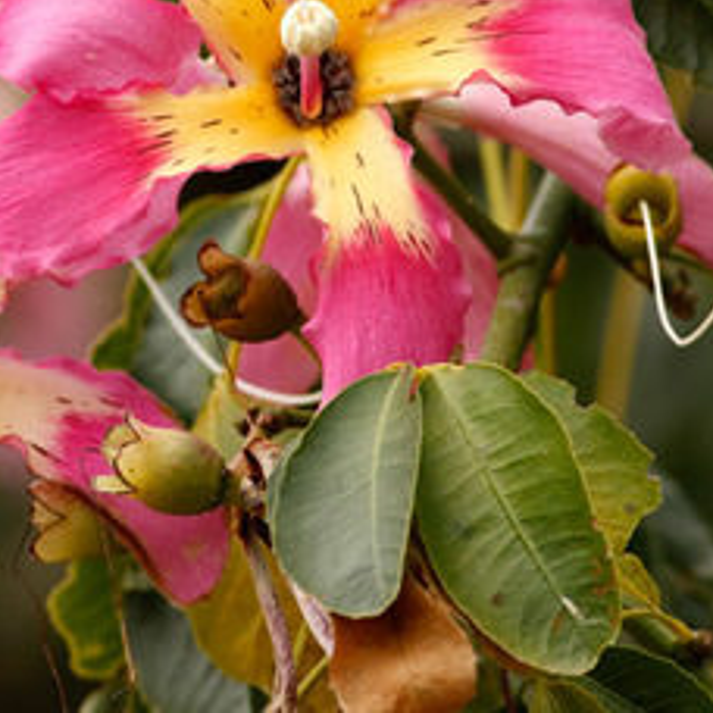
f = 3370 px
Work out how far the pink flower at column 314, row 73 is from the camera's viewpoint. Give it in mm. No need to be exact. Number only. 548
How far do you reckon the green leaf at column 514, row 520 is from the pink flower at column 314, row 73 (mm)? No need to be exact. Number only. 81
Measured side to side, is the green leaf at column 514, row 520 larger than 60 mm? No.
Distance of the green leaf at column 514, row 520 from the lens (mm)? No need to be exact. Number only. 517
